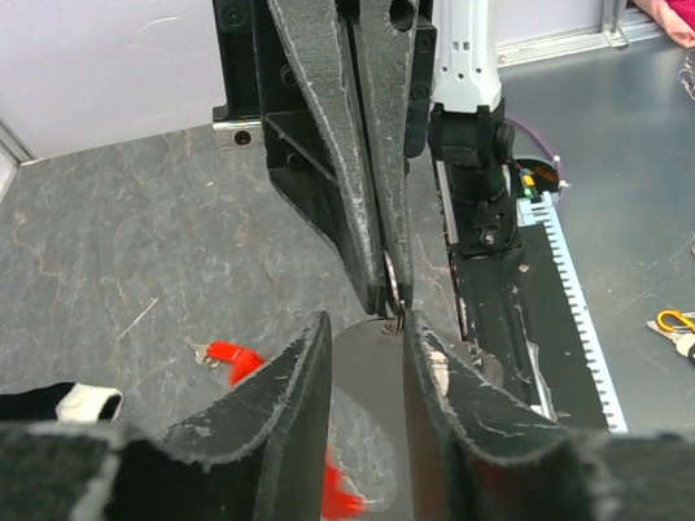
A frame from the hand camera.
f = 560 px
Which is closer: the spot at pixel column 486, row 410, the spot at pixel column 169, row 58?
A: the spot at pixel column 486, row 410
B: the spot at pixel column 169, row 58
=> A
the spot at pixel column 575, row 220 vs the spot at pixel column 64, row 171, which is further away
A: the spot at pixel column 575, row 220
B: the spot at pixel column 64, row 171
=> B
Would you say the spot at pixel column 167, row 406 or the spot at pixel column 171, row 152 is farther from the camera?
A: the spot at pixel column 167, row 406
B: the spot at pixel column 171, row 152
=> B
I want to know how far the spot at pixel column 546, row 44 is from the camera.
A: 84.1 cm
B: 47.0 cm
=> A
